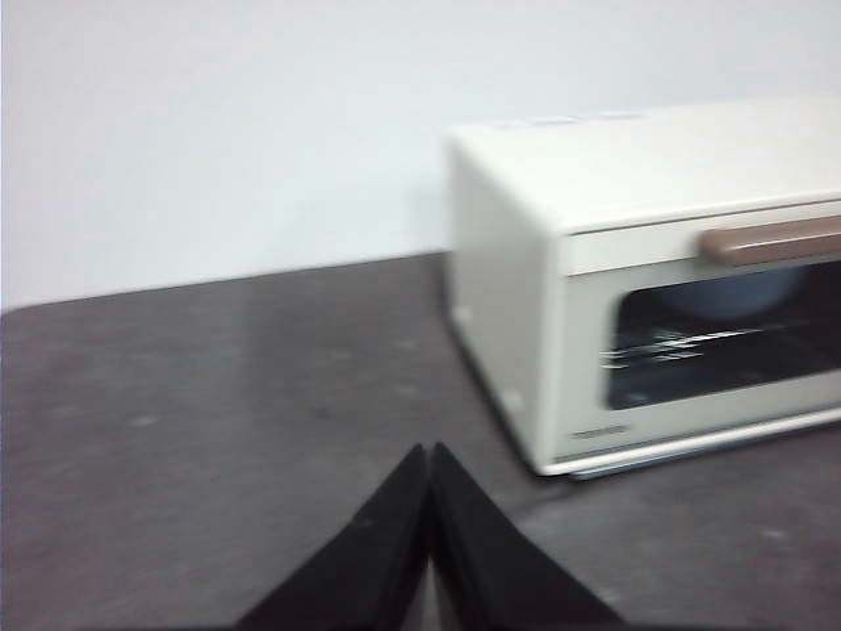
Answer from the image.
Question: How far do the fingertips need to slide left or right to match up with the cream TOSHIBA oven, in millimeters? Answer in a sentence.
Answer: I'd say 116 millimeters right.

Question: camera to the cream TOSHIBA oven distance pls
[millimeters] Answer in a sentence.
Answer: The camera is 328 millimeters from the cream TOSHIBA oven.

